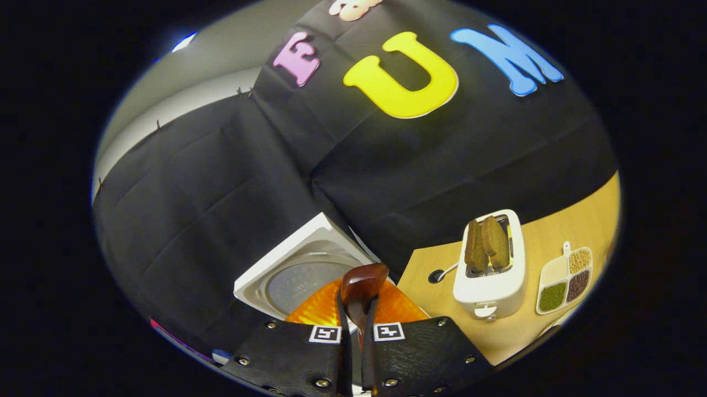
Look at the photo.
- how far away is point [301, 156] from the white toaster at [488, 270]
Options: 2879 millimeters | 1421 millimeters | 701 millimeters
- 701 millimeters
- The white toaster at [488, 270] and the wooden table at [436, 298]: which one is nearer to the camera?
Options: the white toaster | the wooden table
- the white toaster
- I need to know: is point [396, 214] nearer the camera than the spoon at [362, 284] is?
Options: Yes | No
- No
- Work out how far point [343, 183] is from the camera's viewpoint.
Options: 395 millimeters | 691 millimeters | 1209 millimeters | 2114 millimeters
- 691 millimeters
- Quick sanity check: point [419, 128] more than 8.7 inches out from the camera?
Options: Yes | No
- Yes
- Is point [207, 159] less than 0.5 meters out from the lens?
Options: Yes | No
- No
